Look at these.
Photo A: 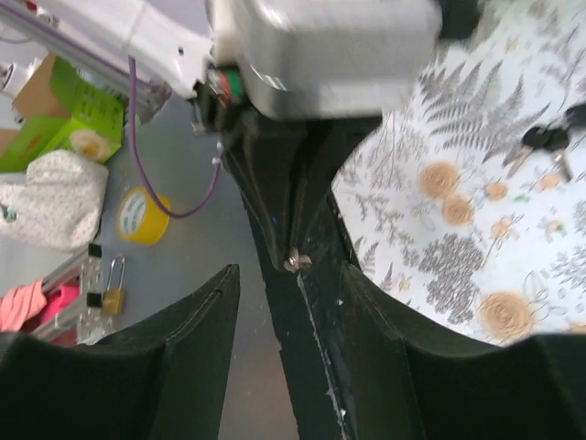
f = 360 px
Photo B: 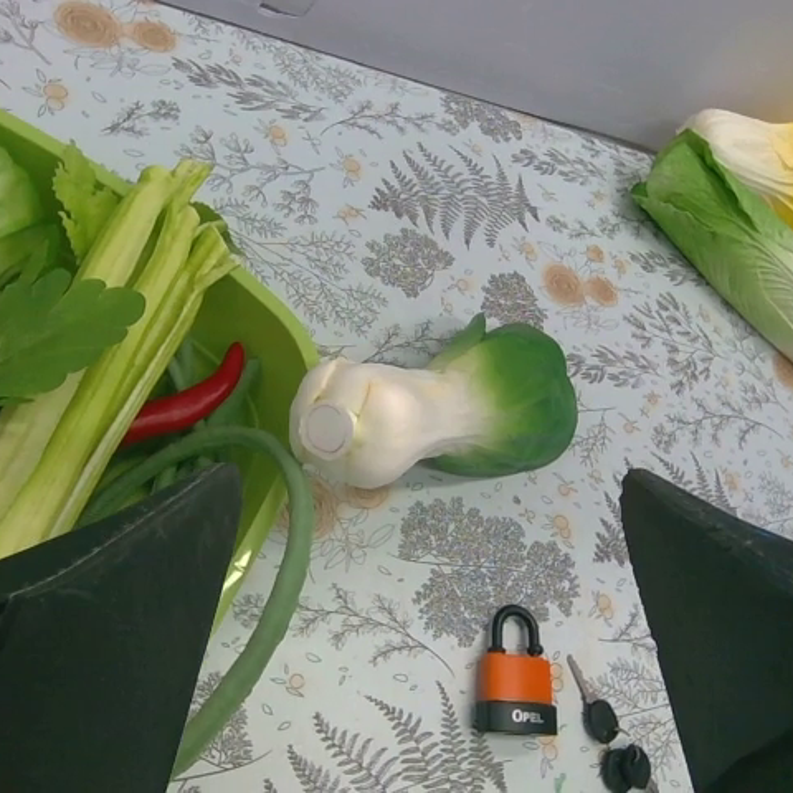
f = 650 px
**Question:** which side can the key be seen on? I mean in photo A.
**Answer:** Right.

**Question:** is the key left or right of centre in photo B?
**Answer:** Right.

